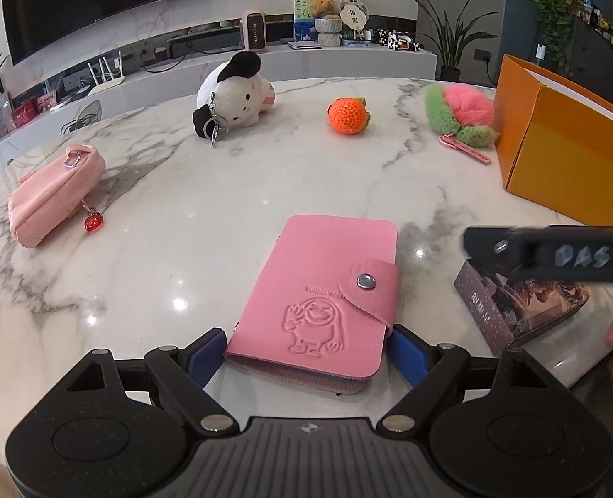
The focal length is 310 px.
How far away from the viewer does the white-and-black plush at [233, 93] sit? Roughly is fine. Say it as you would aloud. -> twenty-nine centimetres
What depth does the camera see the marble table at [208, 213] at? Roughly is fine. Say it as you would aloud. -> twenty-three centimetres
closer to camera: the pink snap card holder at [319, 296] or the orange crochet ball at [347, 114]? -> the pink snap card holder
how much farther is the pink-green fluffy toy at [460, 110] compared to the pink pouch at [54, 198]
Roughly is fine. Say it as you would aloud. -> nine centimetres
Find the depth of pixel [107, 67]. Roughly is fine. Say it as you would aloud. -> one hundred sixteen centimetres
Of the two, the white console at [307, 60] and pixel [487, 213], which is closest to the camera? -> pixel [487, 213]
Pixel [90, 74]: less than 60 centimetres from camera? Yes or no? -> no
